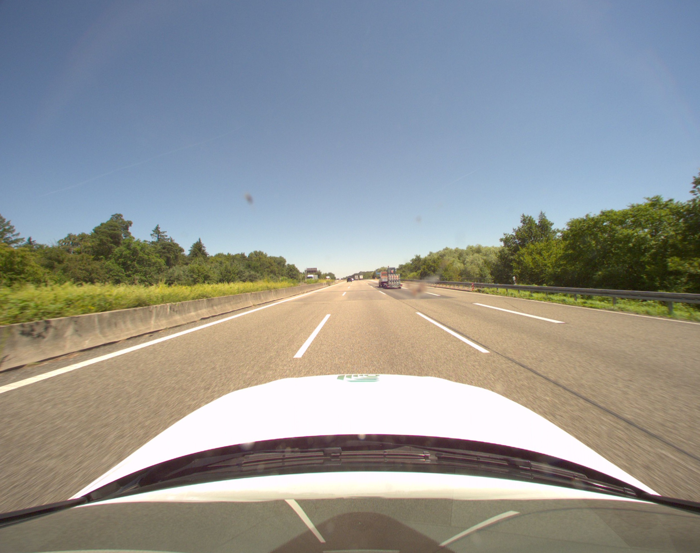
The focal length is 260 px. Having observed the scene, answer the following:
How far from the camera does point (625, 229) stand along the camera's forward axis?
1694 centimetres

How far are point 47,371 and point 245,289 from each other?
10676 mm

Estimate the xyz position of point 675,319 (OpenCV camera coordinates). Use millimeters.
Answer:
(10104, 1396, 8245)

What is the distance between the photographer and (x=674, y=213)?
1337 cm

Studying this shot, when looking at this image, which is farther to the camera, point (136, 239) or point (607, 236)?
point (136, 239)

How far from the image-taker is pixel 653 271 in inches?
503

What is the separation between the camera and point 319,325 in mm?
8452

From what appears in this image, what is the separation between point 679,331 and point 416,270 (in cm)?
6814

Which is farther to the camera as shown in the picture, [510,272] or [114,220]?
[114,220]

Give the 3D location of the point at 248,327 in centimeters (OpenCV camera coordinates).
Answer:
(-345, 169, 853)

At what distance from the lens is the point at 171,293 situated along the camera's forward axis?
9.16m

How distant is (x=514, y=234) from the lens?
27.9 metres

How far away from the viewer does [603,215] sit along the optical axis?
15836 mm

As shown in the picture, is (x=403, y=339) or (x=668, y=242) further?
(x=668, y=242)

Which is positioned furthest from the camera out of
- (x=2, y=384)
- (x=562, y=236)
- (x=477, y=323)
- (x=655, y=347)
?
(x=562, y=236)

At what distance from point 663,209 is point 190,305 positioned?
2380 cm

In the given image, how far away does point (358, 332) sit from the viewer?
726 cm

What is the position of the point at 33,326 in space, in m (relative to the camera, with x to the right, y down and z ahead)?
(-6.22, 0.97, 5.07)

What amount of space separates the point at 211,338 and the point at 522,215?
30712mm

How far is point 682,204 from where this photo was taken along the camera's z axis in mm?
13347

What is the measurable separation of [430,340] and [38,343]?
8098 millimetres

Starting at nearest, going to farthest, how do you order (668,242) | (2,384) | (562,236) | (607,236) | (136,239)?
(2,384) → (668,242) → (607,236) → (562,236) → (136,239)

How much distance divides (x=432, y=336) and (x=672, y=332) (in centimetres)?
604
